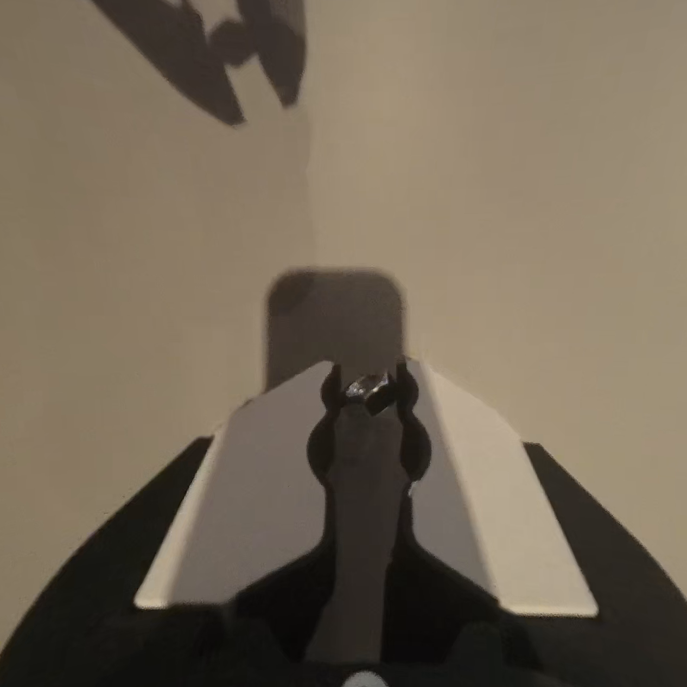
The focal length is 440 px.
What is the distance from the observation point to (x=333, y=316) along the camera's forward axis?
156 mm

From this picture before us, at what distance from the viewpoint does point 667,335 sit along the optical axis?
5.77 inches

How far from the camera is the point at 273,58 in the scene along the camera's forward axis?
0.180 meters

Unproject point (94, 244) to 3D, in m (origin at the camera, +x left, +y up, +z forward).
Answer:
(0.088, 0.033, 0.168)

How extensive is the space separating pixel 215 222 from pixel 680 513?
18.9 centimetres

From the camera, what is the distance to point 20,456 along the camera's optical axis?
152mm

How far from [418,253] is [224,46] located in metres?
0.107

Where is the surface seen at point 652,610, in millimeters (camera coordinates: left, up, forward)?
(-45, -39, 56)

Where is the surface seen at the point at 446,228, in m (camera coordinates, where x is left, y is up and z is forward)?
(-0.038, 0.040, 0.161)

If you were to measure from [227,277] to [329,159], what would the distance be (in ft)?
0.187

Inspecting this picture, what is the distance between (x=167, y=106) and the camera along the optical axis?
0.584 feet

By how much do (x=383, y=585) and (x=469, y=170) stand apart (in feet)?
0.487

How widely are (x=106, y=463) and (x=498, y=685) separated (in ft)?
0.470

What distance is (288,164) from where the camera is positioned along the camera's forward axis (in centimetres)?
17.0

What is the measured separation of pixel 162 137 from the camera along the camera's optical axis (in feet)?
0.575

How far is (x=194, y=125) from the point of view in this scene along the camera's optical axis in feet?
0.576

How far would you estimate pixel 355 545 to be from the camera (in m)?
0.138
